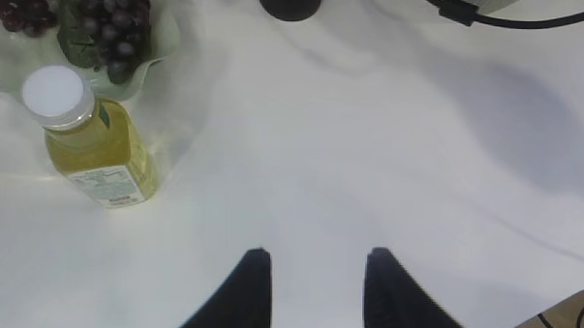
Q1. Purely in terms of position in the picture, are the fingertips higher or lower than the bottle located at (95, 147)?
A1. The fingertips are lower in the picture.

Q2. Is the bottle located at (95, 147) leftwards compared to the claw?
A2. Yes

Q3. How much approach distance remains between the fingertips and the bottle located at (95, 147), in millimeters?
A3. The bottle located at (95, 147): 235 millimeters.

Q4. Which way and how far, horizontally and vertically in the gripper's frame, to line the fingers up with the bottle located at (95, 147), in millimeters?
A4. The gripper should go 165 millimeters left and 50 millimeters down.

